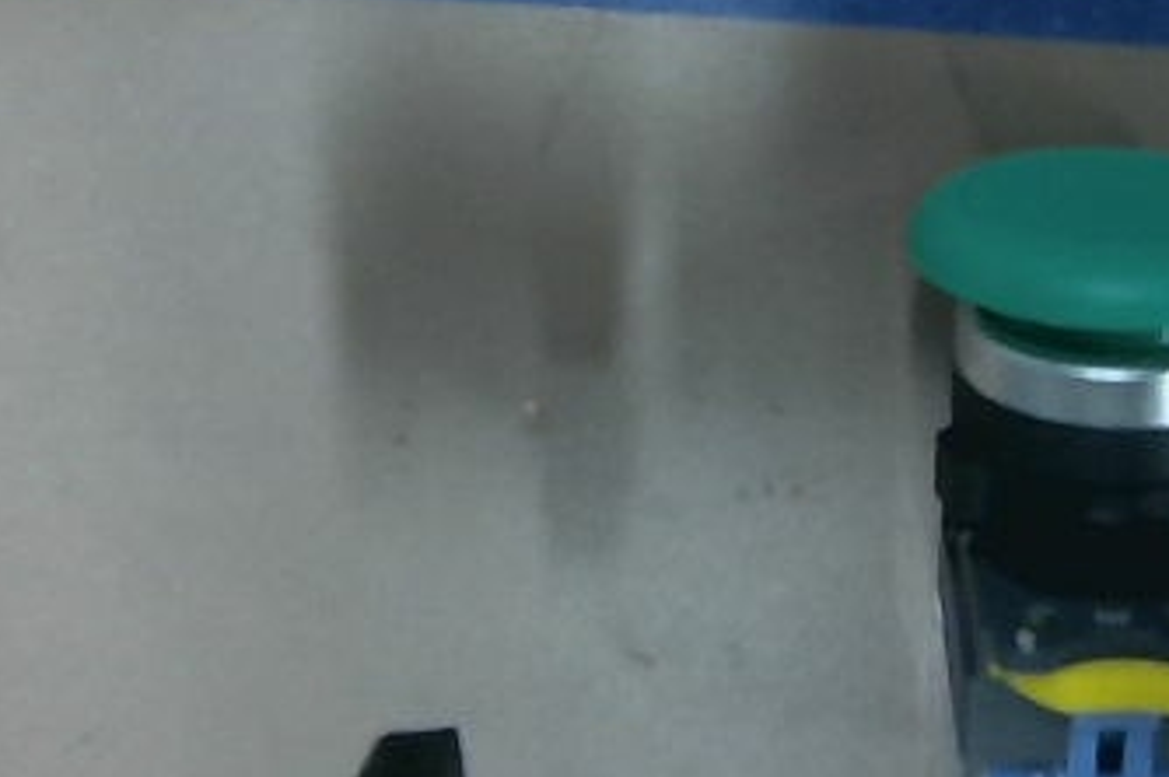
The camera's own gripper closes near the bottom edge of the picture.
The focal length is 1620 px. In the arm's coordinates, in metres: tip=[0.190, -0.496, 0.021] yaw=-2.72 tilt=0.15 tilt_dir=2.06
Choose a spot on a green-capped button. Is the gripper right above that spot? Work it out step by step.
Green-capped button: pixel (1135, 243)
Where the gripper would land: (947, 757)
Error right in the picture ~ 0.019 m
Error up in the picture ~ 0.052 m
Picture right, in the arm's axes = (cos(yaw), sin(yaw)) = (cos(-2.72), sin(-2.72)) = (-0.912, -0.409)
Picture up, in the arm's axes = (-sin(yaw), cos(yaw)) = (0.409, -0.912)
Move = error right * picture right + error up * picture up = 0.019 * (-0.912, -0.409) + 0.052 * (0.409, -0.912) = (0.004, -0.055) m
New position = tip + move = (0.190, -0.496) + (0.004, -0.055) = (0.194, -0.551) m
Length of the move = sqrt(0.004**2 + (-0.055)**2) = 0.055 m
Lined up (within 0.02 m)? 0.055 >= 0.02, so no
